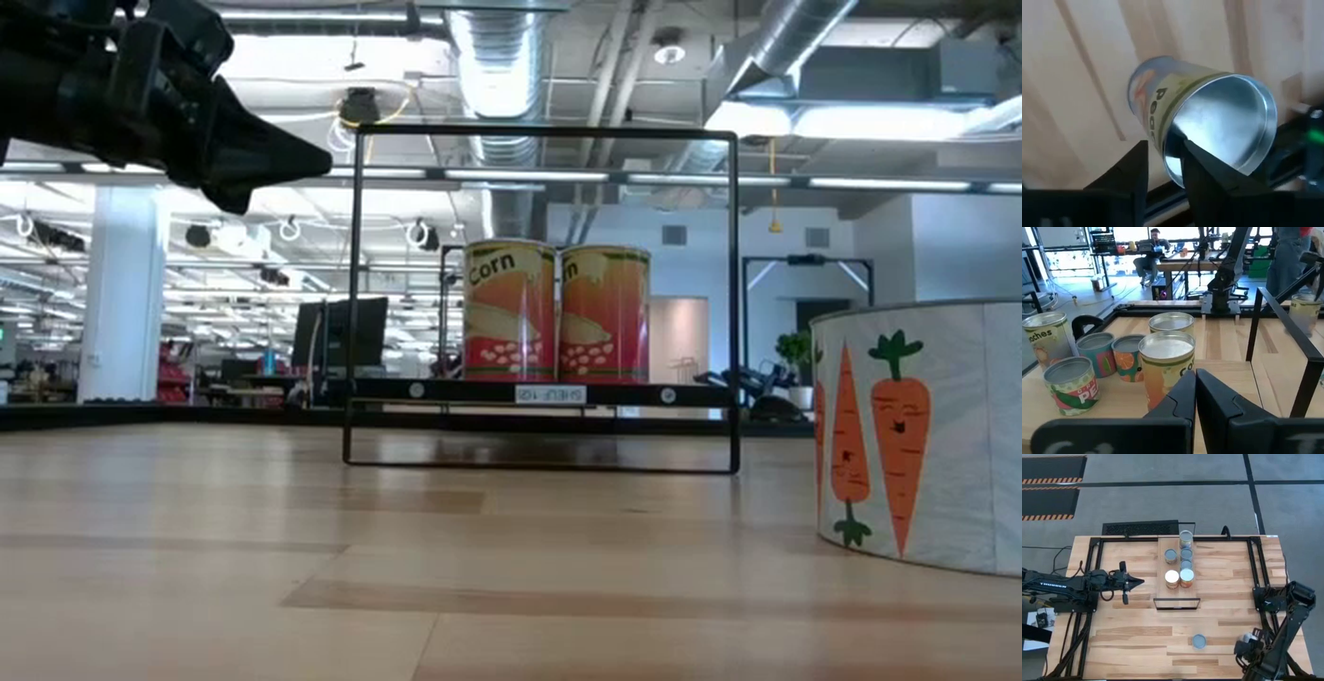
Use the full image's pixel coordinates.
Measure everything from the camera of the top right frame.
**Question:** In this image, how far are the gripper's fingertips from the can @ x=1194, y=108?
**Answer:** 0.03 metres

